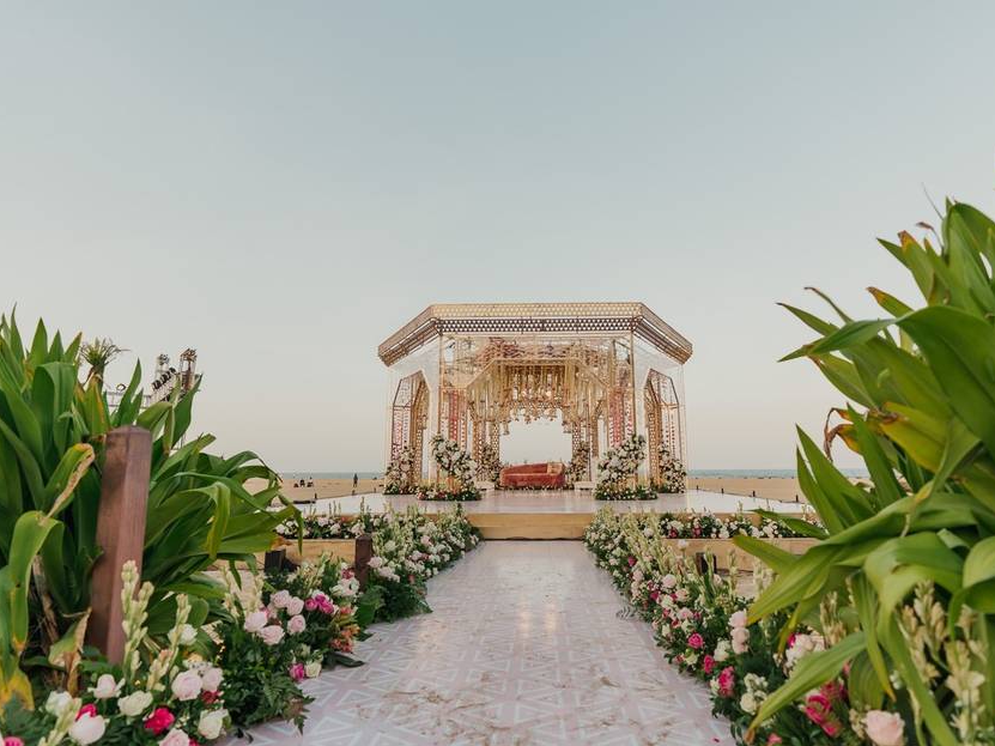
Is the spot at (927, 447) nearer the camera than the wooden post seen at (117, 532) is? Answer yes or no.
Yes
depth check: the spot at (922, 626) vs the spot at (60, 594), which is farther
spot at (60, 594)
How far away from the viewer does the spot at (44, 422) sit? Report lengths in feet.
9.3
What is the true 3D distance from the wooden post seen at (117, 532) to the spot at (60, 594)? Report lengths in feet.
1.4
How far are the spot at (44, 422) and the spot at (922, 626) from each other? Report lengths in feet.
13.8
